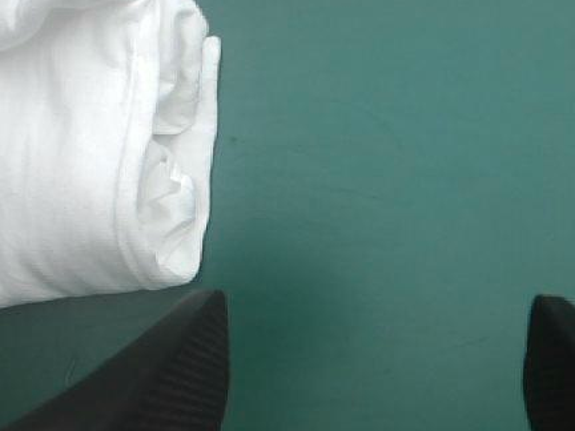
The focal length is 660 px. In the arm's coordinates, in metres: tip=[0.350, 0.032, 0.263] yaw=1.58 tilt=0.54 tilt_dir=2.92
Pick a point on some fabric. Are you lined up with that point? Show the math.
Fabric: at (57, 31)
Where the gripper would land: (317, 298)
Gap right in the image ~ -0.105 m
Gap up in the image ~ 0.101 m
Image right, in the arm's axes = (cos(yaw), sin(yaw)) = (cos(1.58), sin(1.58)) = (-0.009, 1.000)
Image up, in the arm's axes = (-sin(yaw), cos(yaw)) = (-1.000, -0.009)
Move = gap right * image right + gap up * image up = -0.105 * (-0.009, 1.000) + 0.101 * (-1.000, -0.009) = (-0.100, -0.106) m
Target = tip + move = (0.350, 0.032) + (-0.100, -0.106) = (0.250, -0.074) m
Length of the move = sqrt((-0.100)**2 + (-0.106)**2) = 0.146 m
Lined up (within 0.02 m)? 0.146 >= 0.02, so no
